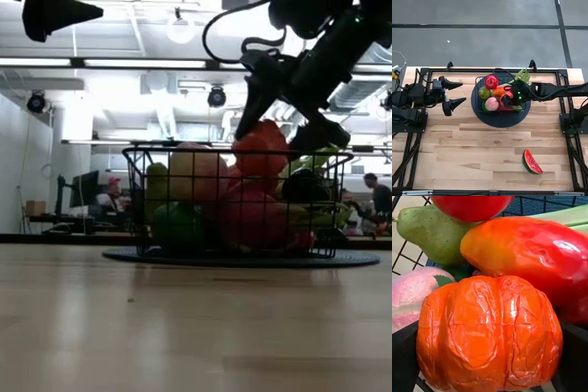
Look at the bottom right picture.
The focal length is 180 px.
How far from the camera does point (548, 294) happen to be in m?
0.12

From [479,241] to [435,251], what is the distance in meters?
0.07

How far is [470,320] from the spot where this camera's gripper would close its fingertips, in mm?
37

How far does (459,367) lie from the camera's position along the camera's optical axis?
6.9 centimetres

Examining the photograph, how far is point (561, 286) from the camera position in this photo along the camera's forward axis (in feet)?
0.37

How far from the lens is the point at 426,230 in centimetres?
17.4

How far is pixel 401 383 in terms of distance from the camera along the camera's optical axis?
69 millimetres

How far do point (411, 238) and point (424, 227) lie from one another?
2.0cm

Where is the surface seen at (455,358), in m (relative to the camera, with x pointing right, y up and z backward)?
(-0.014, -0.025, -0.069)

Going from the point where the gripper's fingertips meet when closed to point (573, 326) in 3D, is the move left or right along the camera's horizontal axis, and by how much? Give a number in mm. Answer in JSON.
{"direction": "right", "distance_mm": 42}

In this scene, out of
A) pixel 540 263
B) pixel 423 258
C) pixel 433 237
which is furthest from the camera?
pixel 423 258

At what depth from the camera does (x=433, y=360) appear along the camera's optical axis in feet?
0.24

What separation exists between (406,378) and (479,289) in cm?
5.1

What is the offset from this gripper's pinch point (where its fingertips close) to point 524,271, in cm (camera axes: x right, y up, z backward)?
(2.1, 3.3, -0.4)

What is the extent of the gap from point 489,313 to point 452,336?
1.8cm

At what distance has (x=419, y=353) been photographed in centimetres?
7.7

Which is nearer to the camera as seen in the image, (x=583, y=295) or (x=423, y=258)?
(x=583, y=295)

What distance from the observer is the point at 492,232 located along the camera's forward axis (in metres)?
0.13

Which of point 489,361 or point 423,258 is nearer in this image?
point 489,361

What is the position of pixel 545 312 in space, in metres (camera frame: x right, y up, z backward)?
(0.025, -0.009, -0.084)

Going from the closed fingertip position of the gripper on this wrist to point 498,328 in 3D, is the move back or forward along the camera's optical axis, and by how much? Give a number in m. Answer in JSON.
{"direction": "back", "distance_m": 0.036}

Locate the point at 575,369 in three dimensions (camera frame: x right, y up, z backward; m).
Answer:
(0.038, -0.034, -0.083)

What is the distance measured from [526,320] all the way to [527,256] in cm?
5.0

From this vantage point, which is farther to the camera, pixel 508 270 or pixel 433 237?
pixel 433 237

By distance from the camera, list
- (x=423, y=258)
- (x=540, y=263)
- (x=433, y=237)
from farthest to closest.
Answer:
1. (x=423, y=258)
2. (x=433, y=237)
3. (x=540, y=263)

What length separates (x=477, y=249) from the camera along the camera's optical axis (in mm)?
139

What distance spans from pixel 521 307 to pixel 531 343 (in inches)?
0.61
